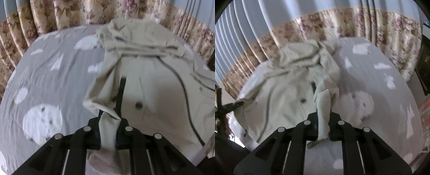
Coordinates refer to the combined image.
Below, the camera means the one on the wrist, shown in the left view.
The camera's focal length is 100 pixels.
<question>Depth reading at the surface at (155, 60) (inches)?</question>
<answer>10.3</answer>
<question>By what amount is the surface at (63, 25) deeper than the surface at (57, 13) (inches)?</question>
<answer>3.1</answer>
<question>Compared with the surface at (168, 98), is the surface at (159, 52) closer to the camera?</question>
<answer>no</answer>
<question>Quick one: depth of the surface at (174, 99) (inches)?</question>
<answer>7.2</answer>
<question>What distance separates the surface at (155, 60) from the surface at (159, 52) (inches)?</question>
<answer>1.7</answer>
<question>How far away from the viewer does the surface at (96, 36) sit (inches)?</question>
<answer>14.1</answer>
